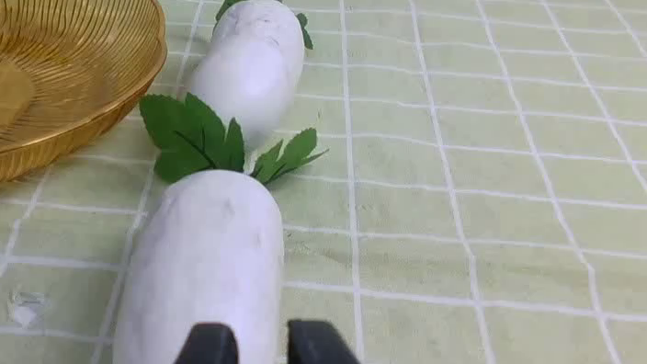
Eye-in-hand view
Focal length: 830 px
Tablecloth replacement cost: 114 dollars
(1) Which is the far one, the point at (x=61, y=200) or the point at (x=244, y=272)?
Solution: the point at (x=61, y=200)
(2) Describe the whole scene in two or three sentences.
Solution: Thick, white, rounded objects resembling radishes lie on a pale green cloth with a grid of white lines, with green leaves at their ends. Part of a ribbed, amber-coloured bowl or basket shows at the upper left. Two dark gripper tips are visible at the bottom edge.
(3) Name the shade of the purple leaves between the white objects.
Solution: The leaves are green, not purple.
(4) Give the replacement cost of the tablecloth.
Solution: 114 dollars
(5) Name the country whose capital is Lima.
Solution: Peru
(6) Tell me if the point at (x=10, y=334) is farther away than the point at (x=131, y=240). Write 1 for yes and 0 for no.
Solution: 0
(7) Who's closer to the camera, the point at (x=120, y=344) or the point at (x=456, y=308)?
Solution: the point at (x=120, y=344)
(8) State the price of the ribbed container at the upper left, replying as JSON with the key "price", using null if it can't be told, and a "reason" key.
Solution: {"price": null, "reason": "The photo can't show what the container cost."}
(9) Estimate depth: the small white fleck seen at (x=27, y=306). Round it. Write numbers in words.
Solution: thirty-two centimetres
